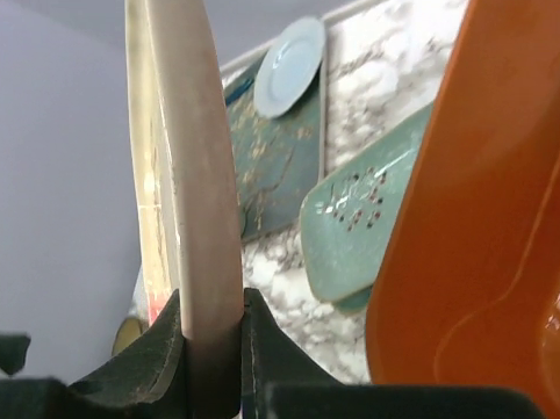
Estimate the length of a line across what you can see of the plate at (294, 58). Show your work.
Actual span ≈ 14.7 cm
Opposite edges: (264, 116), (313, 18)
Apparent span = √((313 − 264)² + (116 − 18)²) = 110 px
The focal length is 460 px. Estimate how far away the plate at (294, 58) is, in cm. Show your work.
Depth = focal length × actual span / apparent span = 460 × 14.7 / 110 = 61.5 cm
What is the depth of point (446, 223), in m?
0.234
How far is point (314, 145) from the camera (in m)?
0.575
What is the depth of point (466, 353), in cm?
24.2
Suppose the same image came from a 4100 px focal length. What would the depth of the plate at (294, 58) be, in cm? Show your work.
Depth = focal length × actual span / apparent span = 4100 × 14.7 / 110 = 547.9 cm
